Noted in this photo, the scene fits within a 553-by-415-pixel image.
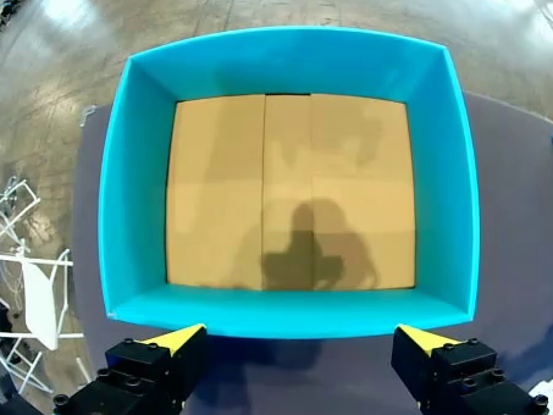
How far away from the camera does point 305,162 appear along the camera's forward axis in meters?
0.343

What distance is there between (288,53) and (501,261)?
1.479 ft

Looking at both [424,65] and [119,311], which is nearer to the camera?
[119,311]

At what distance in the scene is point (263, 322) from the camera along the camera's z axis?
0.690 feet

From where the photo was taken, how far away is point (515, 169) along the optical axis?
31.4cm

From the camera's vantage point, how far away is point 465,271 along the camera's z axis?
193 millimetres

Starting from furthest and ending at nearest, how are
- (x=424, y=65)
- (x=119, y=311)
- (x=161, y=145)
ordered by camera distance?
(x=161, y=145) > (x=424, y=65) > (x=119, y=311)

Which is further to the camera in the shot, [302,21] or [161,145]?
[302,21]

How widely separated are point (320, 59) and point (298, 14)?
135.6cm

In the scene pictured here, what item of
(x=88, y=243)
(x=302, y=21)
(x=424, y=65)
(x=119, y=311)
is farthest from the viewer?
(x=302, y=21)

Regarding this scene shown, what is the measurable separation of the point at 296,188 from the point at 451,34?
1.761 meters

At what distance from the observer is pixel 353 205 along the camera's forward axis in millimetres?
331

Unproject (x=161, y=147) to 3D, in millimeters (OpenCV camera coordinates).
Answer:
(-167, -90, 343)

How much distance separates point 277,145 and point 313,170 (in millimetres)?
59

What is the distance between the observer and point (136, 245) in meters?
0.276

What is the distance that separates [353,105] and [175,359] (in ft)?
1.203

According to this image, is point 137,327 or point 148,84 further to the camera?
point 137,327

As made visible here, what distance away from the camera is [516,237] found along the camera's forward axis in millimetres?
303

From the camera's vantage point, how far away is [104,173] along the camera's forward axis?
8.85 inches

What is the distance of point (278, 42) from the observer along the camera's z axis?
244 mm

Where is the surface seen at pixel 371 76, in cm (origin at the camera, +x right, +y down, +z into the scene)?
(11.8, -17.4, 28.9)

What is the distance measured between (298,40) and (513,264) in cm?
48.0

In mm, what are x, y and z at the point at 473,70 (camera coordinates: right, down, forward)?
(1180, -910, 1093)
